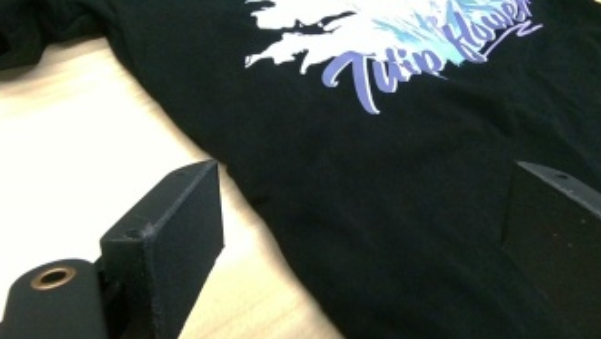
Prompt: Quick one: depth of the point at x=345, y=214?
Response: About 6.6 inches from the camera.

Prompt: Guess how far the point at x=474, y=136 is from the lens.
Response: Maybe 8.1 inches.

Prompt: I'm trying to figure out if the point at x=284, y=64 or the point at x=451, y=29 is closer to the camera. Which?
Response: The point at x=284, y=64.

Prompt: How far back from the lens is the point at x=469, y=162?
Response: Approximately 7.7 inches.

Prompt: Compute the depth of the point at x=514, y=287 in camera coordinates.
Response: The point at x=514, y=287 sits about 6.3 inches away.

Prompt: Please report the distance between the lens and the point at x=509, y=147.
Response: That's 8.0 inches.

